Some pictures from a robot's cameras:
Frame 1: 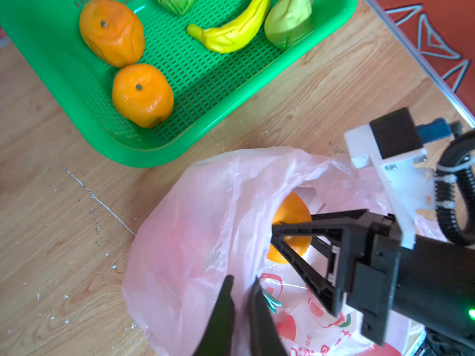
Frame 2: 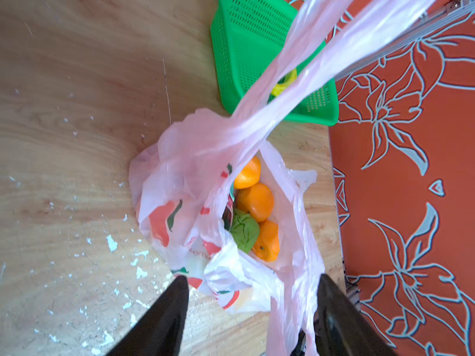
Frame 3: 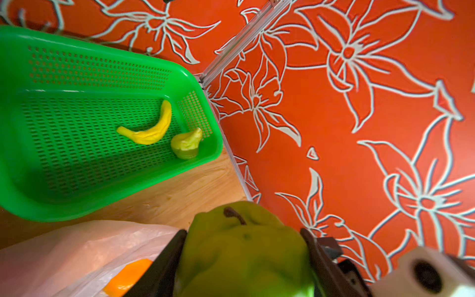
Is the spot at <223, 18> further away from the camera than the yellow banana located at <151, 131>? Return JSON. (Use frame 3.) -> {"value": true}
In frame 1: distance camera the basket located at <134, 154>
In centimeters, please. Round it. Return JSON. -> {"value_cm": 20}
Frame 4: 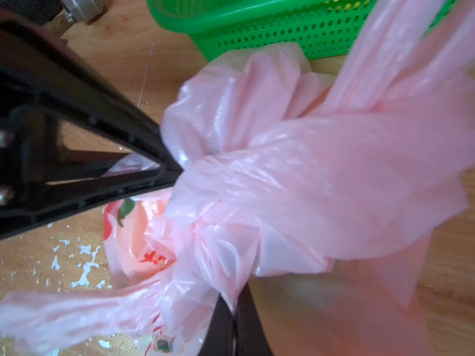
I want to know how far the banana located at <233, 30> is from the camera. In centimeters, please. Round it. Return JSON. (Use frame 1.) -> {"value_cm": 28}
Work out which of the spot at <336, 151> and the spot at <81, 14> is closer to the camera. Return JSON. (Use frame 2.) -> {"value": "spot at <81, 14>"}
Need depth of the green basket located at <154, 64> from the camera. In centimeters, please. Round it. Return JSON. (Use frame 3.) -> {"value_cm": 40}
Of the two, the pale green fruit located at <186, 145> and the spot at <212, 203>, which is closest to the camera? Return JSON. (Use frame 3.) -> {"value": "pale green fruit located at <186, 145>"}
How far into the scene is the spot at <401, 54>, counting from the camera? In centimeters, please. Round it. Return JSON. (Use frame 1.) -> {"value_cm": 36}
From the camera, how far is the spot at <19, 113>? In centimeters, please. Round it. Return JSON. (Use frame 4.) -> {"value_cm": 6}
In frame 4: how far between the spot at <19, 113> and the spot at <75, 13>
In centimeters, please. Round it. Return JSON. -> {"value_cm": 44}
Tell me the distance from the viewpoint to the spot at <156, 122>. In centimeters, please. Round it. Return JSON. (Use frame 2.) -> {"value_cm": 33}
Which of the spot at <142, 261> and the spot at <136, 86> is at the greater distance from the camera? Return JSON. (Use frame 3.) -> {"value": "spot at <136, 86>"}
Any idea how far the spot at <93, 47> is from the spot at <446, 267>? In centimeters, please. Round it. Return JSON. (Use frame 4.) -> {"value_cm": 55}
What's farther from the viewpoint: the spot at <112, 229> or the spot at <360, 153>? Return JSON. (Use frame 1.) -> {"value": "spot at <112, 229>"}
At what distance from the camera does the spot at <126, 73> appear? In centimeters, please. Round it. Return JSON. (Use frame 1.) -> {"value_cm": 24}
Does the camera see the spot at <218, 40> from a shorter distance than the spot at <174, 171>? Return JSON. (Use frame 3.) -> {"value": false}
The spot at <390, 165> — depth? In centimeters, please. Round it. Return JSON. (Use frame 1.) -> {"value_cm": 15}
